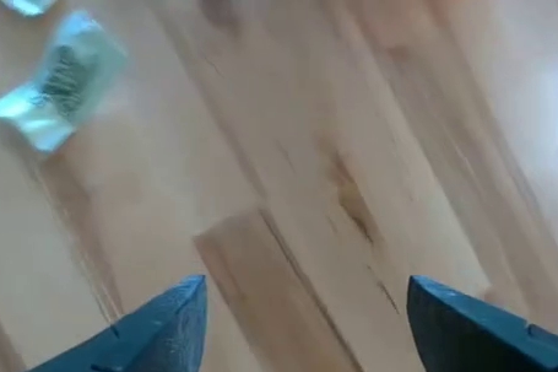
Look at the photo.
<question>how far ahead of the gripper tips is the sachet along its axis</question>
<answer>96mm</answer>
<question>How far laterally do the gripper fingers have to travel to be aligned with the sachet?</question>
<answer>111mm left</answer>
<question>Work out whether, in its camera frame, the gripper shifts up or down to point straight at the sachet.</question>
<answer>up</answer>
